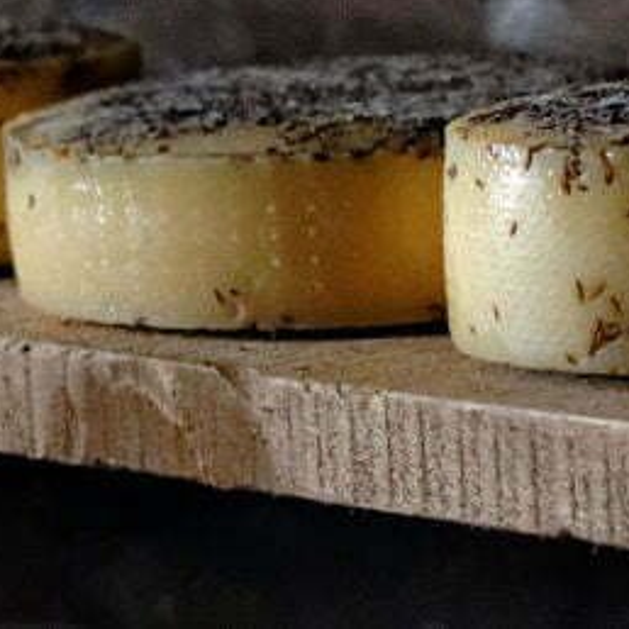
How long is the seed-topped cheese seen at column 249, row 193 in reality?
0.20 metres
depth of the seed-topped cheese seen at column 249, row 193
1.31 metres
